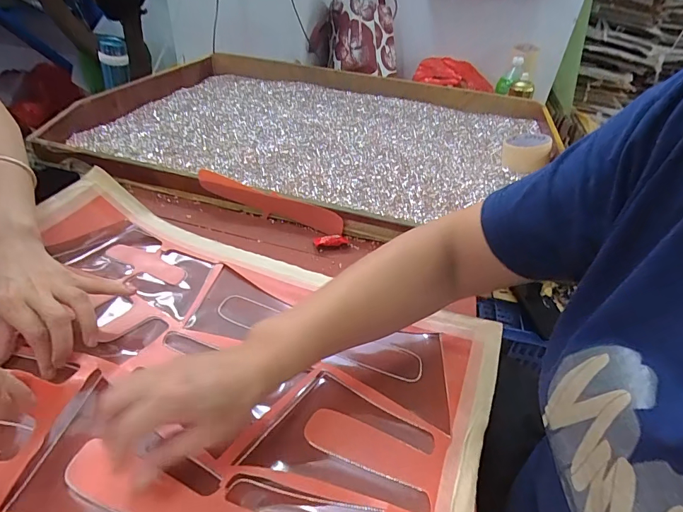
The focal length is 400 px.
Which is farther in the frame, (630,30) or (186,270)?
(630,30)

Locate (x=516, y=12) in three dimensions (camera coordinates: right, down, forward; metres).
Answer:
(0.508, -0.707, 1.146)

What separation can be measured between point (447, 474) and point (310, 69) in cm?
92.9

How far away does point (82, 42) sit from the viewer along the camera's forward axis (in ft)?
4.225

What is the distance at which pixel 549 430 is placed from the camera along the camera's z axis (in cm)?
28.0

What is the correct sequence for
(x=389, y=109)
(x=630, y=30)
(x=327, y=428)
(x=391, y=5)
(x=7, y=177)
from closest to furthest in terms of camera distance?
(x=327, y=428) < (x=7, y=177) < (x=389, y=109) < (x=391, y=5) < (x=630, y=30)

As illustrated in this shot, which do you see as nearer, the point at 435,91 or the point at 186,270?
the point at 186,270

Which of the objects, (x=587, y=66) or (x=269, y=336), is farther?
(x=587, y=66)

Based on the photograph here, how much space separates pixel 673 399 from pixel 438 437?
19.3 cm

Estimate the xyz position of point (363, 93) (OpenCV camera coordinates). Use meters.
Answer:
(0.057, -0.414, 1.008)

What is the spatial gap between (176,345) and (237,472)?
15.3 cm

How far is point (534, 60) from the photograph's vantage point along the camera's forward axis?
122.1 centimetres

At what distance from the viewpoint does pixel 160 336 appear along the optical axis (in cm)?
41.5

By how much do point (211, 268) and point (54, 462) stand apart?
0.817ft

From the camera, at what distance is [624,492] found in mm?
205

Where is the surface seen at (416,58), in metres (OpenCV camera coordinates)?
(0.254, -0.667, 1.332)

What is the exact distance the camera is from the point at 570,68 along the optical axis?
131.8cm

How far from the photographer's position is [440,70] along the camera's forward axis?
126.6 centimetres

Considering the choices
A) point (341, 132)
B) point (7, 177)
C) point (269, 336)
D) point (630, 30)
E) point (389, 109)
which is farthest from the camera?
point (630, 30)

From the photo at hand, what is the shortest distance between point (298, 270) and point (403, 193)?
0.278 metres

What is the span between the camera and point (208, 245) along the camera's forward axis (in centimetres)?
53.7

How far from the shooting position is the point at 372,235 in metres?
0.576

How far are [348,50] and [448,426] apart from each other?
1.078 metres
